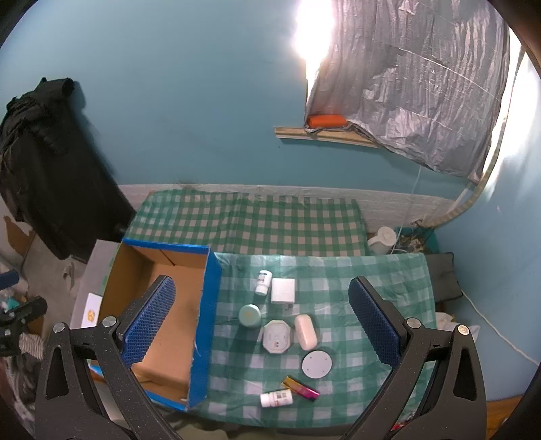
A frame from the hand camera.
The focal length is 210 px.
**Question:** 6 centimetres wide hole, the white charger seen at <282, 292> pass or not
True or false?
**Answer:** True.

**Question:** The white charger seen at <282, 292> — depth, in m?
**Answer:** The depth is 0.399 metres.

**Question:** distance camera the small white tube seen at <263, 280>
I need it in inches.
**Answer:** About 16.4 inches from the camera.

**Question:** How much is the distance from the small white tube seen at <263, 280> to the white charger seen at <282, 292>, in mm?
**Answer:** Roughly 47 millimetres.

